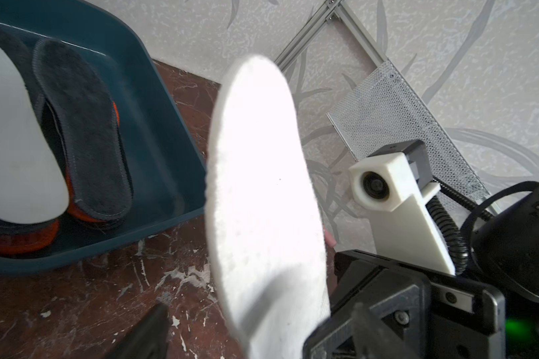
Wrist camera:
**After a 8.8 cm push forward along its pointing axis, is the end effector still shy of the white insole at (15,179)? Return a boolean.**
true

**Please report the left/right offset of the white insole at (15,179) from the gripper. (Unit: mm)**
216 mm left

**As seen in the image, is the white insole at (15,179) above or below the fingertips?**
above

